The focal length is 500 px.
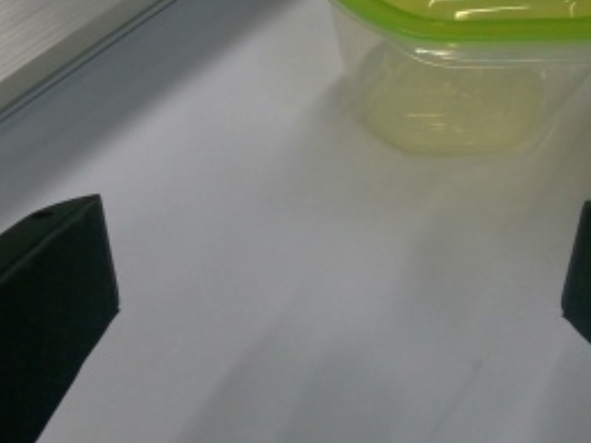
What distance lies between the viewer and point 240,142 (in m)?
0.184

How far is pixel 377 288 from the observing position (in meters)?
0.149

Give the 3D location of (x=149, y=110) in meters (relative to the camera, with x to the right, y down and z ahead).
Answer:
(-0.057, -0.043, 0.197)

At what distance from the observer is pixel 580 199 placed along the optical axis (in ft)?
0.527

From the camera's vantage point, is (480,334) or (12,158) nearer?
(480,334)

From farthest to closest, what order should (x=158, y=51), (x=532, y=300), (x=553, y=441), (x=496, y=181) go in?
(x=158, y=51) → (x=496, y=181) → (x=532, y=300) → (x=553, y=441)

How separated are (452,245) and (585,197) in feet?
0.161

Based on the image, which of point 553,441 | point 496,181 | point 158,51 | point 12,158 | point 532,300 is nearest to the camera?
point 553,441

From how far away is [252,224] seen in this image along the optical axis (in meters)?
0.164

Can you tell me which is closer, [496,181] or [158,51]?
[496,181]

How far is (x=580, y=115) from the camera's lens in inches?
7.11

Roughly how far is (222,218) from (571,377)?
11.4 cm

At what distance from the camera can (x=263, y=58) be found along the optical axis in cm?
20.9

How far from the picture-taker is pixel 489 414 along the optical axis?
0.127 metres

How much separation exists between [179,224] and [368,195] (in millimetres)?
64

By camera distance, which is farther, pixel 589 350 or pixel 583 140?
pixel 583 140

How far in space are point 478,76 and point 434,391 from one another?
12.6cm

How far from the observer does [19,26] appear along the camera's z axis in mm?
208

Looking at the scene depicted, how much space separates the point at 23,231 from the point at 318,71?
0.478 ft

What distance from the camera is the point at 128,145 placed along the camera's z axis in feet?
0.616

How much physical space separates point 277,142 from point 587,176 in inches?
4.25

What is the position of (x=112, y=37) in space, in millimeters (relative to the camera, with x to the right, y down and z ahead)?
(-79, -80, 217)

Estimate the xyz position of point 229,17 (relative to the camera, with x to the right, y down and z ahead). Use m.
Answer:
(-0.030, -0.092, 0.226)
